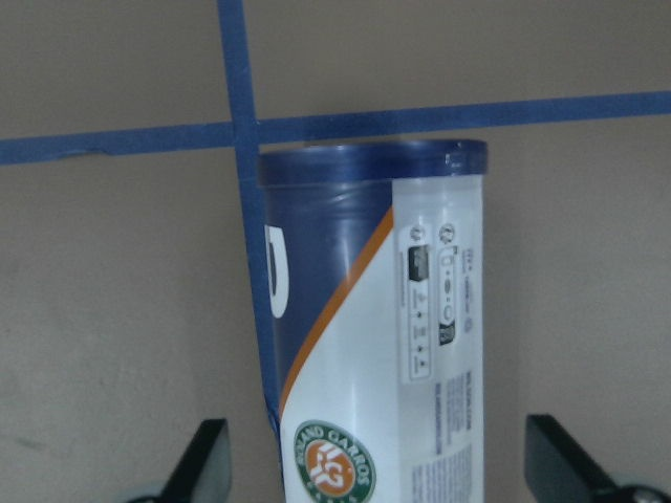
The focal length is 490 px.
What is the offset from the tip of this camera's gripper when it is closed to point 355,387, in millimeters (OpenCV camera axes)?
(-6, -18, -16)

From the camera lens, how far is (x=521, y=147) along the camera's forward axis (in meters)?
0.204

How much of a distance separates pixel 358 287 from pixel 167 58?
12.1 centimetres

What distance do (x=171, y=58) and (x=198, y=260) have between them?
8.0cm

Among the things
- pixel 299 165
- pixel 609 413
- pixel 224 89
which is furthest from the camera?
pixel 609 413

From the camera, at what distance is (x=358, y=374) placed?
0.143 metres

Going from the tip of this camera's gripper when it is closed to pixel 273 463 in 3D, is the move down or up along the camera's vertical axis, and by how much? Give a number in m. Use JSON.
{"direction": "down", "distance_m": 0.037}

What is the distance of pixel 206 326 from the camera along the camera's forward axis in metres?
0.206

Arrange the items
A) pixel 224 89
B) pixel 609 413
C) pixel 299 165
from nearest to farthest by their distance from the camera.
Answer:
pixel 299 165 < pixel 224 89 < pixel 609 413

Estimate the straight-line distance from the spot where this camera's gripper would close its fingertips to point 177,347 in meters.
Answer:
0.094

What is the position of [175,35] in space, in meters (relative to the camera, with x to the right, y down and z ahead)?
(-0.062, -0.083, 0.186)

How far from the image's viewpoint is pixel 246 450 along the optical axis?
21.7cm

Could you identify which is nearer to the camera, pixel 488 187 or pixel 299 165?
pixel 299 165

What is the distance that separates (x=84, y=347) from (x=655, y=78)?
264 millimetres

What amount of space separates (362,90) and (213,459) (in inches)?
5.63

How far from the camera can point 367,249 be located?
135mm

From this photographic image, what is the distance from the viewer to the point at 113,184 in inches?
7.62

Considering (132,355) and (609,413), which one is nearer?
(132,355)

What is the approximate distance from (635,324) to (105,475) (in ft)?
0.811

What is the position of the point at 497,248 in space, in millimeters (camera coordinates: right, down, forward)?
(69, -2, 210)

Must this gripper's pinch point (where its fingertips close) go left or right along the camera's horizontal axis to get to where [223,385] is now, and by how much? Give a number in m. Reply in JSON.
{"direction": "left", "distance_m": 0.061}

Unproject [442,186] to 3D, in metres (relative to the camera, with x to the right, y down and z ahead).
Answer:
(0.030, -0.019, 0.135)

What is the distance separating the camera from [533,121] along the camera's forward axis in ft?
0.662

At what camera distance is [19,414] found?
20.5cm

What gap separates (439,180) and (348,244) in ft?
0.101

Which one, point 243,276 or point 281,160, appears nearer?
point 281,160

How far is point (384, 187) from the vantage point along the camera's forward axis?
0.132 meters
